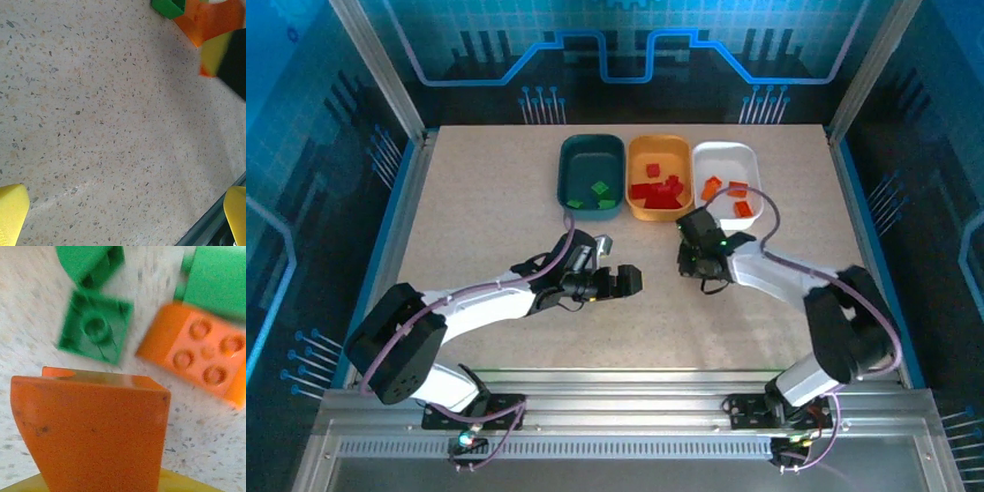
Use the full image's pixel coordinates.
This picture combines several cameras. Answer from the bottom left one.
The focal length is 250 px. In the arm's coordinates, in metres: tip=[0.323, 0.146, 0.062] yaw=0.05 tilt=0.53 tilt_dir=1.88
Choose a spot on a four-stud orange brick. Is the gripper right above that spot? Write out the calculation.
Four-stud orange brick: at (205, 352)
Where the gripper would land: (107, 476)
Gap right in the picture ≈ 0.043 m
Gap up in the picture ≈ 0.051 m
Picture right, in the arm's axes = (cos(yaw), sin(yaw)) = (cos(0.05), sin(0.05)) = (0.999, 0.050)
Picture up, in the arm's axes = (-sin(yaw), cos(yaw)) = (-0.050, 0.999)
Move = gap right × picture right + gap up × picture up = 0.043 × (0.999, 0.050) + 0.051 × (-0.050, 0.999) = (0.040, 0.053) m
Target = tip + move = (0.323, 0.146) + (0.040, 0.053) = (0.363, 0.199) m
Distance to move = √(0.040² + 0.053²) = 0.066 m
Lined up (within 0.02 m)? 0.066 ≥ 0.02, so no
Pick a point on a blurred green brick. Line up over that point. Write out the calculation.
Blurred green brick: at (226, 282)
Where the gripper would land: (107, 476)
Gap right in the picture ≈ 0.054 m
Gap up in the picture ≈ 0.085 m
Picture right, in the arm's axes = (cos(yaw), sin(yaw)) = (cos(0.05), sin(0.05)) = (0.999, 0.050)
Picture up, in the arm's axes = (-sin(yaw), cos(yaw)) = (-0.050, 0.999)
Move = gap right × picture right + gap up × picture up = 0.054 × (0.999, 0.050) + 0.085 × (-0.050, 0.999) = (0.050, 0.088) m
Target = tip + move = (0.323, 0.146) + (0.050, 0.088) = (0.373, 0.234) m
Distance to move = √(0.050² + 0.088²) = 0.101 m
Lined up already (within 0.02 m)? 0.101 ≥ 0.02, so no
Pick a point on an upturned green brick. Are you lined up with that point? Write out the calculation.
Upturned green brick: at (94, 327)
Where the gripper would land: (107, 476)
Gap right in the picture ≈ -0.010 m
Gap up in the picture ≈ 0.065 m
Picture right, in the arm's axes = (cos(yaw), sin(yaw)) = (cos(0.05), sin(0.05)) = (0.999, 0.050)
Picture up, in the arm's axes = (-sin(yaw), cos(yaw)) = (-0.050, 0.999)
Move = gap right × picture right + gap up × picture up = -0.010 × (0.999, 0.050) + 0.065 × (-0.050, 0.999) = (-0.013, 0.064) m
Target = tip + move = (0.323, 0.146) + (-0.013, 0.064) = (0.310, 0.210) m
Distance to move = √((-0.013)² + 0.064²) = 0.065 m
Lined up (within 0.02 m)? 0.065 ≥ 0.02, so no
